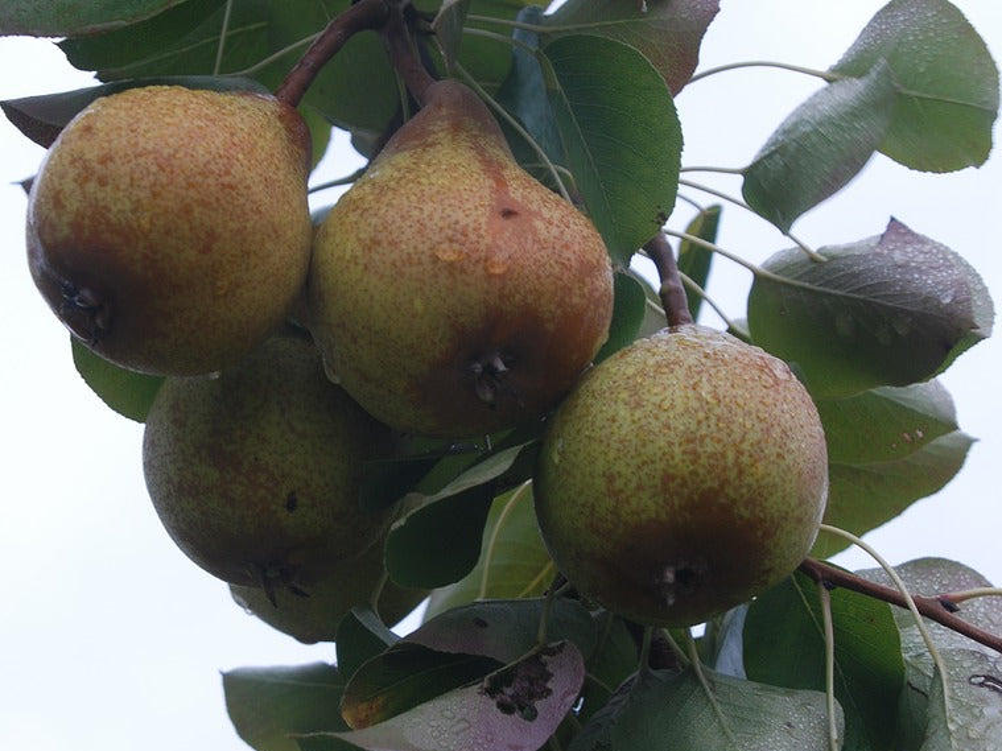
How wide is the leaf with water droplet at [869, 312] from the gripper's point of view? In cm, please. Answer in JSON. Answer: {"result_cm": 3.8}
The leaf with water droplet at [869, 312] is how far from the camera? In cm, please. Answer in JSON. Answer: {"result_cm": 69.1}
